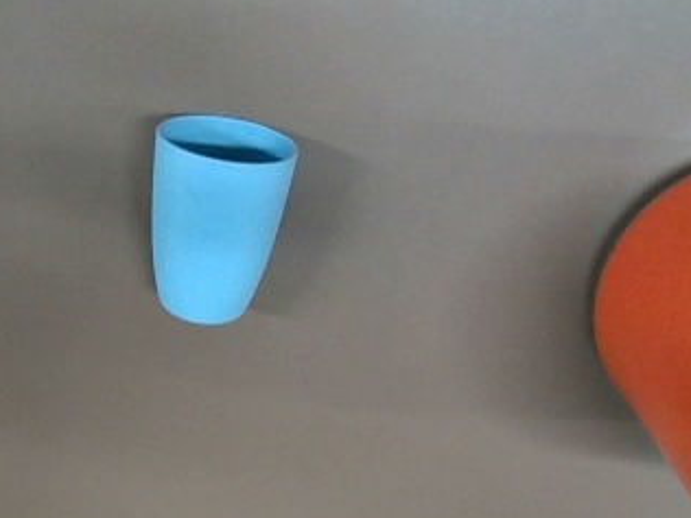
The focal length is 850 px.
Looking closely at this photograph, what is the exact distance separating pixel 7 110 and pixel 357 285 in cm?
23.9

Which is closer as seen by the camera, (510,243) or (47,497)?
(510,243)

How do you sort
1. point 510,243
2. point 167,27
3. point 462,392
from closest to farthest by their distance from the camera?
point 167,27 < point 510,243 < point 462,392

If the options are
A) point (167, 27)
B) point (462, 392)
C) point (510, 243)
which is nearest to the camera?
point (167, 27)

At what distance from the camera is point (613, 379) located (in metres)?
0.518

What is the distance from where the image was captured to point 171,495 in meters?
0.591

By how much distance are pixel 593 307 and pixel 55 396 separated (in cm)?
35.7

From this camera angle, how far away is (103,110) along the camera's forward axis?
1.621 ft

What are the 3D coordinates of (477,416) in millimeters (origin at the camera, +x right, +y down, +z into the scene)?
(86, 103, 566)

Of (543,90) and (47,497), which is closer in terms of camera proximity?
(543,90)

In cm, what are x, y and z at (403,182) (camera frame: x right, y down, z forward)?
(3.4, -4.6, 50.9)

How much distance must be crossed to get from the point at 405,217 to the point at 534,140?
3.42 inches

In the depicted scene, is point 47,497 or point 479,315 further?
point 47,497

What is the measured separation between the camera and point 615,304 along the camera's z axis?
489mm

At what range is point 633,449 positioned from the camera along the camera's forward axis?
0.573 meters

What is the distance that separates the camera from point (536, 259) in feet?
1.725

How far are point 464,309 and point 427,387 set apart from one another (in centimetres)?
6.0

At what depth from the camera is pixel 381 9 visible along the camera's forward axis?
47.3 cm

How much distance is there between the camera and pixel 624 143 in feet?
1.639

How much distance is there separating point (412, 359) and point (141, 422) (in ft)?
0.620

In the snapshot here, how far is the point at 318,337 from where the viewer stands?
1.793 feet

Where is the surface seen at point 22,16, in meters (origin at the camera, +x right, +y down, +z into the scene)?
(-0.187, -0.141, 0.474)

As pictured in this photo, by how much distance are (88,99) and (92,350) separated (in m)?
0.168
